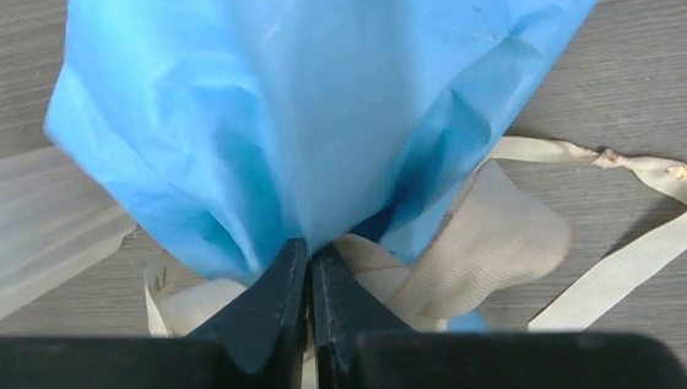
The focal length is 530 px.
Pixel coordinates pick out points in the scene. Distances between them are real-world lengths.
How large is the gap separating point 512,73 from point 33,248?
242mm

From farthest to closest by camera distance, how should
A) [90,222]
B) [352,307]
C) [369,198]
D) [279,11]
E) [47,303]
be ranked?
[47,303] → [90,222] → [369,198] → [279,11] → [352,307]

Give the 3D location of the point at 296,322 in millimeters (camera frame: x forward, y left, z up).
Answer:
(86, 8, -21)

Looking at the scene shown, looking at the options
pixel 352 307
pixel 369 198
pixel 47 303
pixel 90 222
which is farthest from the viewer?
pixel 47 303

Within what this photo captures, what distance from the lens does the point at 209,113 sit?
137 mm

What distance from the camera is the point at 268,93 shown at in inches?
5.11

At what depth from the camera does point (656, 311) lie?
0.314m

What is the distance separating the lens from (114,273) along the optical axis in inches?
14.90

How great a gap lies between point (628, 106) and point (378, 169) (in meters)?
0.207

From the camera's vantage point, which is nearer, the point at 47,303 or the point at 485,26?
the point at 485,26

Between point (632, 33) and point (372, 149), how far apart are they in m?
0.210

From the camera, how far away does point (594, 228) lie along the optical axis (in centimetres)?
30.9

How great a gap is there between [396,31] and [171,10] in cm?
5.7

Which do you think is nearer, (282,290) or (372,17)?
(282,290)

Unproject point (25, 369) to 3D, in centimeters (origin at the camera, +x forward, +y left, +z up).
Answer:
(3.2, 2.0, -1.1)

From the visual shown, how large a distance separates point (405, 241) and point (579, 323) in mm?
220

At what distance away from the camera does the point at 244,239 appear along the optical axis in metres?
0.144

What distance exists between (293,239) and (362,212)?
21 millimetres

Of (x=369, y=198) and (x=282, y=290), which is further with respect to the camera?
(x=369, y=198)

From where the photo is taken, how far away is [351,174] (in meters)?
0.141

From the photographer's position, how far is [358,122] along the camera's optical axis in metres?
0.138

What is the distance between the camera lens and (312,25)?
12.7 cm

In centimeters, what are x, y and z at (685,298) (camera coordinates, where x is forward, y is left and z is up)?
(31.0, -19.4, -5.9)
